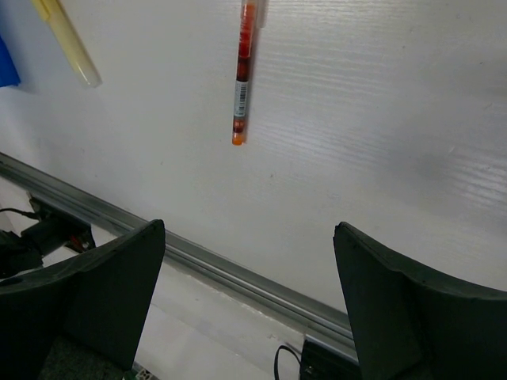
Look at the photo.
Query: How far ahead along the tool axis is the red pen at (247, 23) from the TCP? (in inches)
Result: In the gripper's forward direction, the gap from the tips to the red pen at (247, 23) measures 5.9 inches.
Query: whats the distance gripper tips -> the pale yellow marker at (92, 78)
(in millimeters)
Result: The pale yellow marker at (92, 78) lies roughly 302 millimeters from the fingertips.
